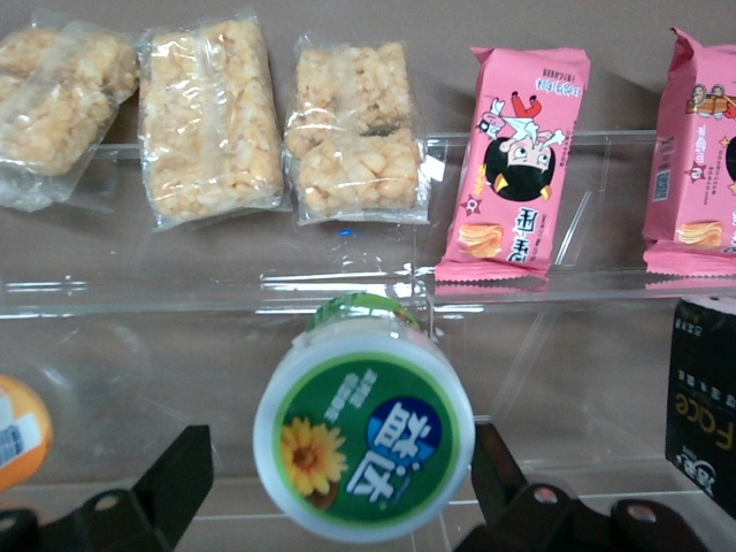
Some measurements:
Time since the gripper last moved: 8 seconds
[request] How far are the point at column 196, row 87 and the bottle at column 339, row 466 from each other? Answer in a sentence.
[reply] The actual distance between the point at column 196, row 87 and the bottle at column 339, row 466 is close to 8.3 in.
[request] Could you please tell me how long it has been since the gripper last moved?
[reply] 8 seconds
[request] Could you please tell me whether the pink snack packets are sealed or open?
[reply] They look sealed.
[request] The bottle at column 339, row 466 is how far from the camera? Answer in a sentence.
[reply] The bottle at column 339, row 466 lies at roughly 4.2 in from the camera.
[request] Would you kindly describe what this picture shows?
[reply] A dark two-fingered gripper reaches towards a container with a green and white lid, with clear-wrapped snack bars and pink packets on a clear plastic rack behind it.
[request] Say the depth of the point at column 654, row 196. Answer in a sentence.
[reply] The point at column 654, row 196 has a depth from the camera of 9.2 in.
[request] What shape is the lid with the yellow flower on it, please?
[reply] The lid is round.
